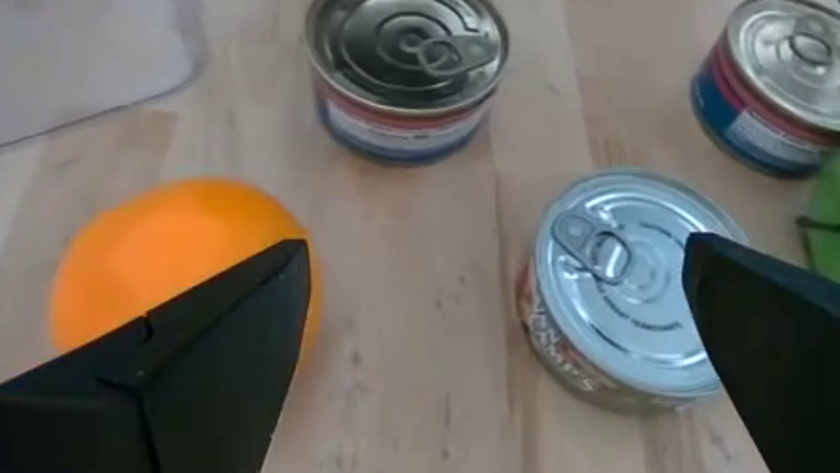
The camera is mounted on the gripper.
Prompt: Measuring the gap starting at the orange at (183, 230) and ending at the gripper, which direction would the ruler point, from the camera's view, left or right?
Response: right

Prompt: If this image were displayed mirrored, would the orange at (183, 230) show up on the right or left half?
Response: right

